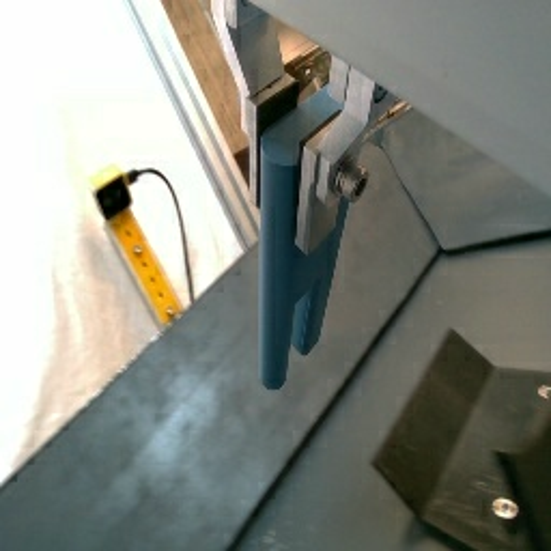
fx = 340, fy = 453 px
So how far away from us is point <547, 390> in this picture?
22.6 cm
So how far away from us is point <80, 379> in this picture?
45.3 cm
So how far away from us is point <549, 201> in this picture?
36.2 cm
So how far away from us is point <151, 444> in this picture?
36.1 cm
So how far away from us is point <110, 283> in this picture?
50.1 cm
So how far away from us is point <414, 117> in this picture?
56.5 cm
